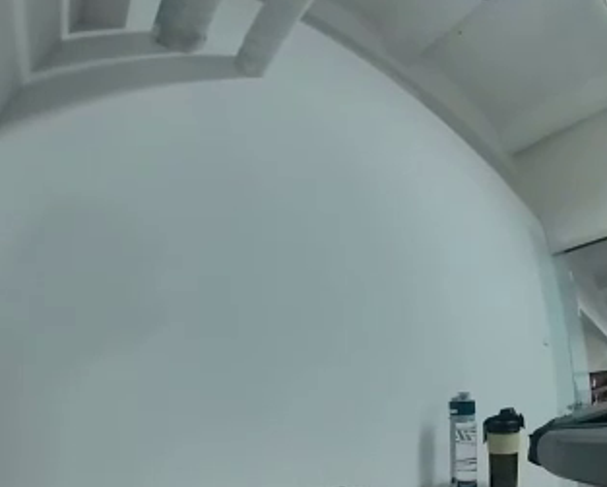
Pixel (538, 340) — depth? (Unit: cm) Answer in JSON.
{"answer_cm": 123.9}
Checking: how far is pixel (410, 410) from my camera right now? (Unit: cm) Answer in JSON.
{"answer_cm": 61.6}
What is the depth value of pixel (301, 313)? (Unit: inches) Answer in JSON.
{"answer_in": 23.5}
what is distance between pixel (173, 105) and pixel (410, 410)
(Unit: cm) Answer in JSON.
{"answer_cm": 93.8}
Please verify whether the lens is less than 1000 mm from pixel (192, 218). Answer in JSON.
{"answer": true}
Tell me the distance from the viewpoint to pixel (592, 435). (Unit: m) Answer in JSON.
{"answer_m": 0.076}
